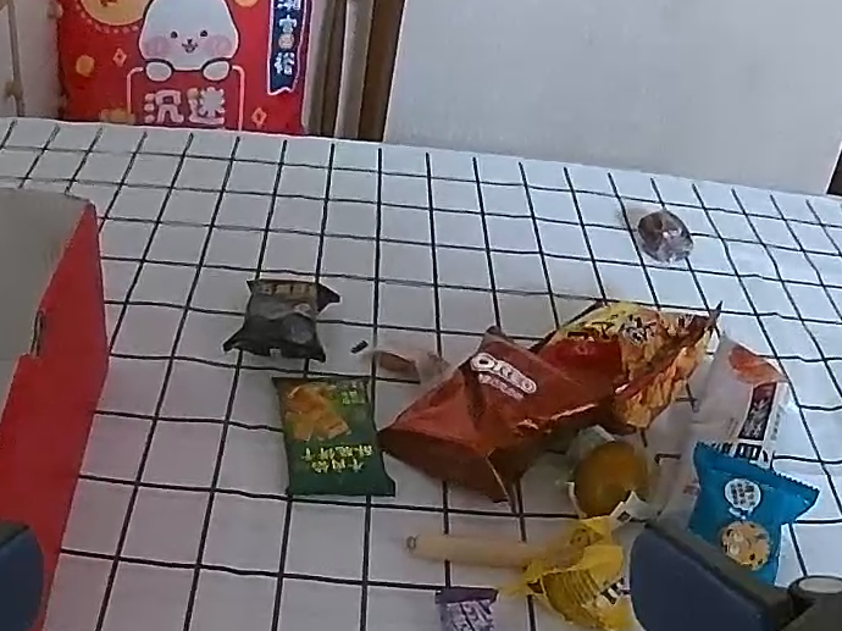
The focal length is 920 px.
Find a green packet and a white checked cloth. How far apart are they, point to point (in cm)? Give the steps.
Green packet: at (331, 435), depth ≈ 46.1 cm
White checked cloth: at (471, 219), depth ≈ 65.6 cm
Offset in the image plane ≈ 16.4 cm
Depth offset = 65.6 − 46.1 = 19.5 cm
Distance = √(offset in the image plane² + depth offset²) = √(16.4² + 19.5²) = 25.5 cm
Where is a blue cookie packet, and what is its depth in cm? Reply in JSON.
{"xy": [748, 514], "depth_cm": 39.3}
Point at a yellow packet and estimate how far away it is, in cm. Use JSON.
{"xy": [581, 573], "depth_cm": 37.3}
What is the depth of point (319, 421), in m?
0.468
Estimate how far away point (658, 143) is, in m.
1.413
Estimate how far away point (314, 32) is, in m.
1.233
